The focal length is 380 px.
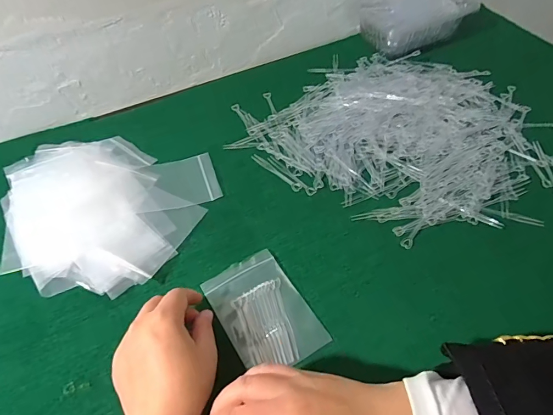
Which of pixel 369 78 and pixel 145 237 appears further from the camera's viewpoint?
pixel 369 78

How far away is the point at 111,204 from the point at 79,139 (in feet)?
0.497

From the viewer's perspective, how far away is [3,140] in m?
0.559

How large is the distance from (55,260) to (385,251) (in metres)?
0.351

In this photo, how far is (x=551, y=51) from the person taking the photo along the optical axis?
61.4 centimetres

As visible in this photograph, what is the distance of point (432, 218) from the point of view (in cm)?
41.7

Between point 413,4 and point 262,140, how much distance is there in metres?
0.308

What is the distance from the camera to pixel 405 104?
52.3cm

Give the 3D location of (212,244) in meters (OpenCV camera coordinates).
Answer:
(-0.071, 0.043, 0.428)

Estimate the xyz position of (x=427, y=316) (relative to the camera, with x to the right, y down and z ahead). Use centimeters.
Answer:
(14.6, 10.6, 35.4)

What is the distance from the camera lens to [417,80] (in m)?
0.556

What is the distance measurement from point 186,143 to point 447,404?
434 millimetres

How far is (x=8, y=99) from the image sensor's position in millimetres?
529

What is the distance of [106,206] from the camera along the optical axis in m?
0.450

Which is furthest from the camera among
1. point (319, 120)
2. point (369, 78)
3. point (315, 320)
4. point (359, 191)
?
point (369, 78)

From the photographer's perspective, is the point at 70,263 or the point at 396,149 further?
the point at 396,149

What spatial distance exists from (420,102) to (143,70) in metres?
0.398

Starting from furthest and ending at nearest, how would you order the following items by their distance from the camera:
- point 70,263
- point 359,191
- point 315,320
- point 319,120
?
point 319,120
point 359,191
point 70,263
point 315,320

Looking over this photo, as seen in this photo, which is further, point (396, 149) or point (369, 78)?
point (369, 78)

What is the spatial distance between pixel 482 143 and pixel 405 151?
0.326 ft

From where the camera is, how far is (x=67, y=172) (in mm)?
478

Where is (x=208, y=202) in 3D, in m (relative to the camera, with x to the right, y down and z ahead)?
(-0.081, -0.005, 0.465)

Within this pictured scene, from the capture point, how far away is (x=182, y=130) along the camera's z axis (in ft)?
1.805
